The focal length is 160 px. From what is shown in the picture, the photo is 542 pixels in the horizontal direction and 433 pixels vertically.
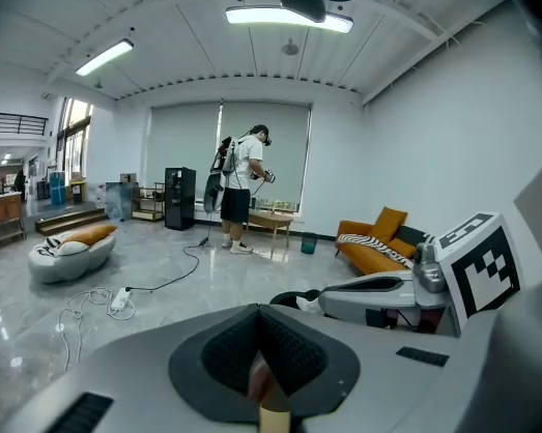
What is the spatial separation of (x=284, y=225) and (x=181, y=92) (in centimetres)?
332.5

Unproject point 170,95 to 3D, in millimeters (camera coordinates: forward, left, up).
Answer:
(2477, 2017, 2603)

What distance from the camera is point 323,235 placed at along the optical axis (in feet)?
9.915

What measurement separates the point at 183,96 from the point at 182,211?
2463 millimetres

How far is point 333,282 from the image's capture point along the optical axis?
147.2 centimetres

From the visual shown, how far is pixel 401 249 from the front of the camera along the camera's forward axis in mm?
1408

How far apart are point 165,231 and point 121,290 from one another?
162.2cm

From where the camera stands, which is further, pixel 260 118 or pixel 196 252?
pixel 260 118

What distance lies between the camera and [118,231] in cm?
187.5

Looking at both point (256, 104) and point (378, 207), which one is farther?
point (256, 104)

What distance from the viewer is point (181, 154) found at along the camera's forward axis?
290.0 centimetres

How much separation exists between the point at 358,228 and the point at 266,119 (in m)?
2.533

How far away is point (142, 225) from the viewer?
2.368 meters

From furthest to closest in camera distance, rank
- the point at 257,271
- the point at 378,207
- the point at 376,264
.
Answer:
the point at 378,207
the point at 257,271
the point at 376,264

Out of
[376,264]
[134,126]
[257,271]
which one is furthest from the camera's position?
[134,126]

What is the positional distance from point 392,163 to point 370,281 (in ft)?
8.569

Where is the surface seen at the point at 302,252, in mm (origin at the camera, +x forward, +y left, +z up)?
(2199, -452, -509)

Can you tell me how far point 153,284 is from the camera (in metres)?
0.995

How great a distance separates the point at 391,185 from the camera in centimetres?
198.8

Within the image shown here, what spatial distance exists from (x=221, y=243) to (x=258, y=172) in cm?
112.3

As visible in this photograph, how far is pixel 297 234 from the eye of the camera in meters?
3.037

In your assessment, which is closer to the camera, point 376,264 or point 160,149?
point 376,264

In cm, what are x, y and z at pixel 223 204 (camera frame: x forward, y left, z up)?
(174.8, 54.6, 14.3)
